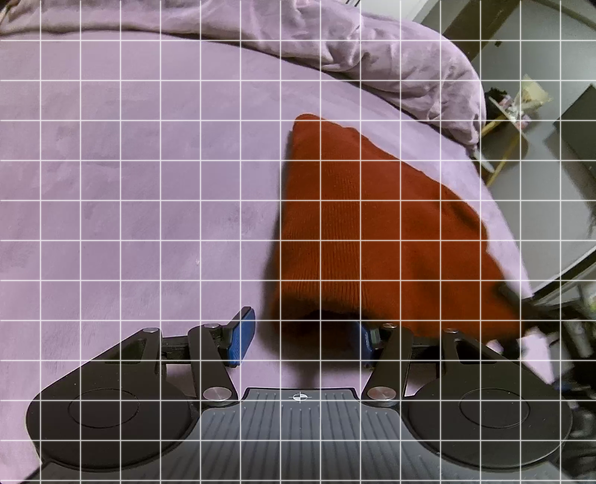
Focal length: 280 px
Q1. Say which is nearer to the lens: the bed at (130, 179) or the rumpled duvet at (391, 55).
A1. bed

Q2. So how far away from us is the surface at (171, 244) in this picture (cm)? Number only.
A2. 18.2

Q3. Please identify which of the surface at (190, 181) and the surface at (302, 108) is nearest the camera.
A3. surface at (190, 181)

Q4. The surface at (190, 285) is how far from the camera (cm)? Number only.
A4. 17.1

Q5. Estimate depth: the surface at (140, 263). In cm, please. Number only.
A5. 16.5

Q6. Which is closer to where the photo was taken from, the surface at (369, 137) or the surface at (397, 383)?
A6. surface at (397, 383)

